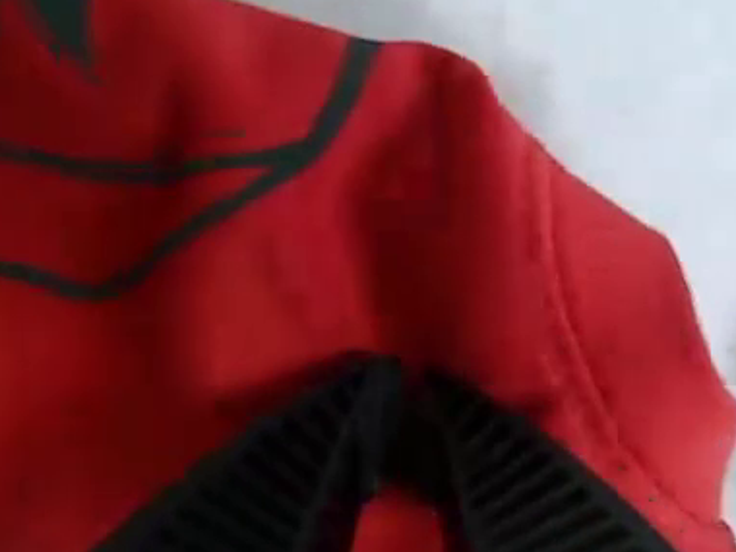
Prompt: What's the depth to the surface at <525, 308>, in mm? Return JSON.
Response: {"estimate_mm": 128}

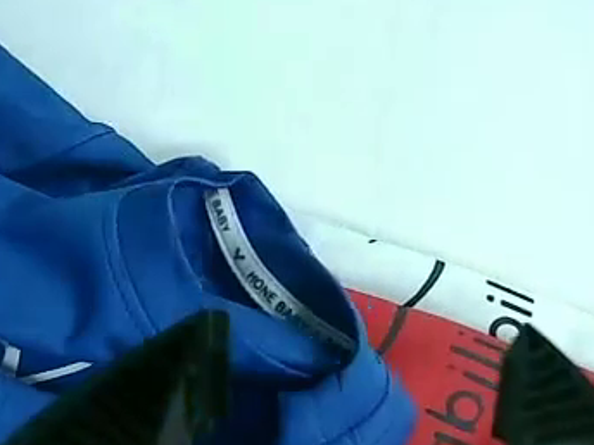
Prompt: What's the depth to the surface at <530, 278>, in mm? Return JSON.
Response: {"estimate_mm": 302}

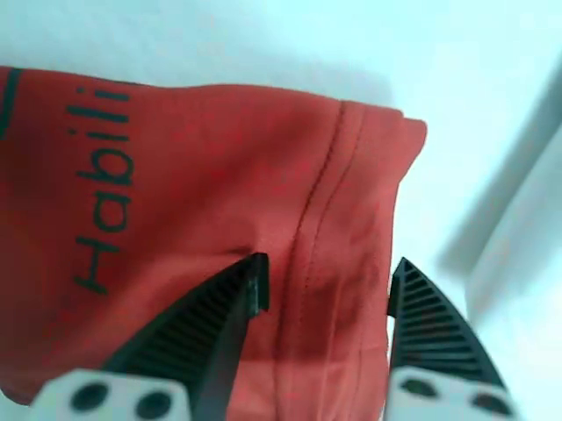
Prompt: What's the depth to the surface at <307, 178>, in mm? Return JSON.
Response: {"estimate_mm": 120}

